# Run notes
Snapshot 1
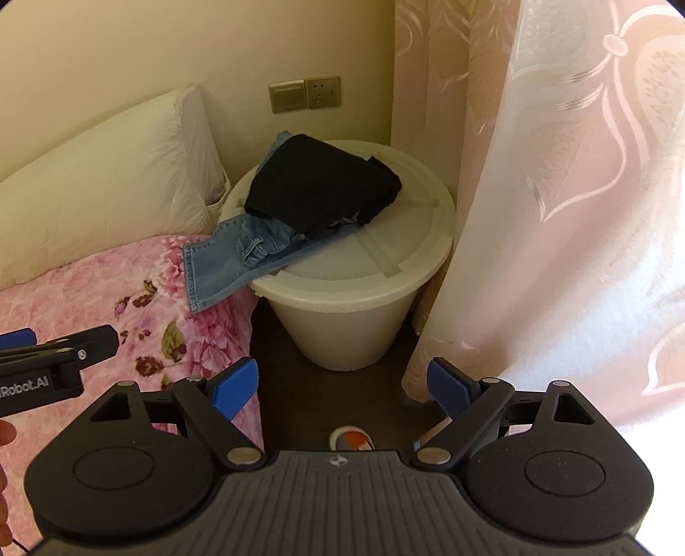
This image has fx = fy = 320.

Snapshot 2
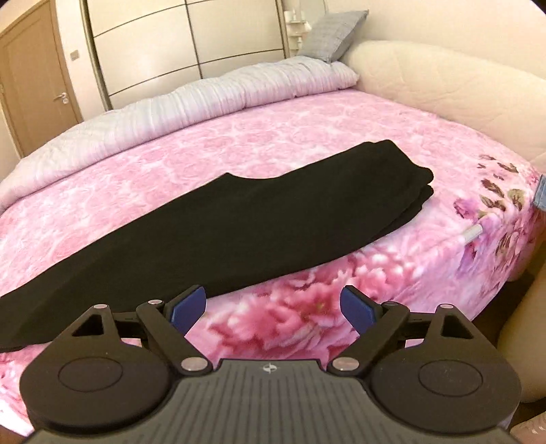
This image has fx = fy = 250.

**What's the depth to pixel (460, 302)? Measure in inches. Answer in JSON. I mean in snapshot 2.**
{"answer_in": 13.8}

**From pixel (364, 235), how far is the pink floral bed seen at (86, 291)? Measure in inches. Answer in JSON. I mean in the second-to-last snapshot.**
{"answer_in": 26.5}

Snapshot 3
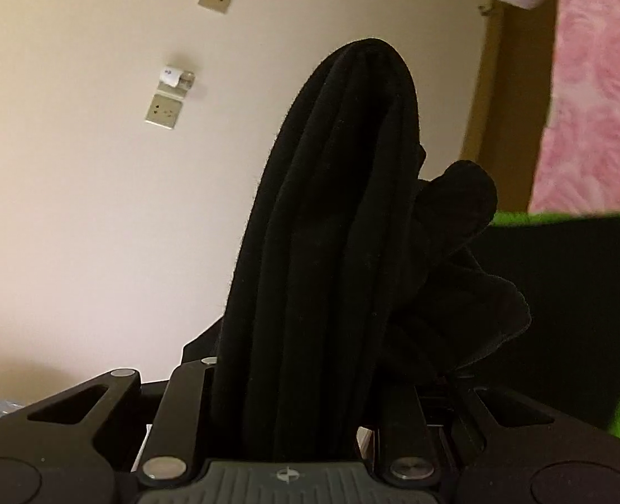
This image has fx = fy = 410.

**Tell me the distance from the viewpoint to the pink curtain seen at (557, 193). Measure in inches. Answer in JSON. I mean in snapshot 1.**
{"answer_in": 10.9}

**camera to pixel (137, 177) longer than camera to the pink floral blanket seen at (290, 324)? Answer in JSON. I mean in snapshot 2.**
{"answer": true}

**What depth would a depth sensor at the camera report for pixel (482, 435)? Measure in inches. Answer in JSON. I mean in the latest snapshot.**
{"answer_in": 2.6}

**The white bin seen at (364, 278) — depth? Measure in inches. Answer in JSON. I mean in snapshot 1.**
{"answer_in": 21.6}

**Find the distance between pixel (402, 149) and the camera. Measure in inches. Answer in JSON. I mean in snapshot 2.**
{"answer_in": 20.2}

